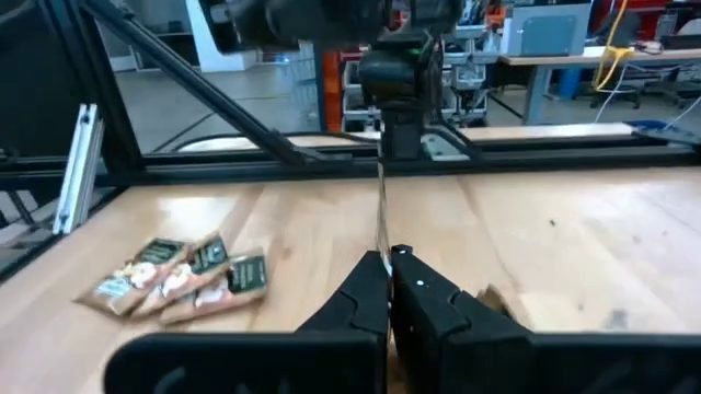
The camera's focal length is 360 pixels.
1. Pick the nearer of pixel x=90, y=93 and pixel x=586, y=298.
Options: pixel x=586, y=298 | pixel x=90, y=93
pixel x=586, y=298
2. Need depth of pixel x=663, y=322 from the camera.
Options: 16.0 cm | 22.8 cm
22.8 cm
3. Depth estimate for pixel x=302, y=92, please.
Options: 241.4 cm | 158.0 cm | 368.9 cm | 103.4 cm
241.4 cm
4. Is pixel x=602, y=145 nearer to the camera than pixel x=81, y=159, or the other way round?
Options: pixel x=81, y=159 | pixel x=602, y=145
pixel x=81, y=159
